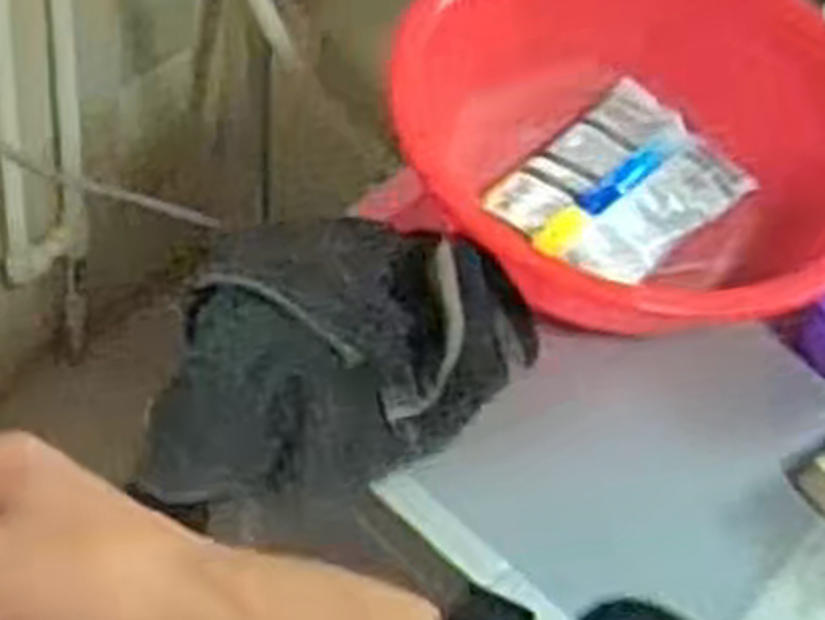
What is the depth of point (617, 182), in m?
0.792
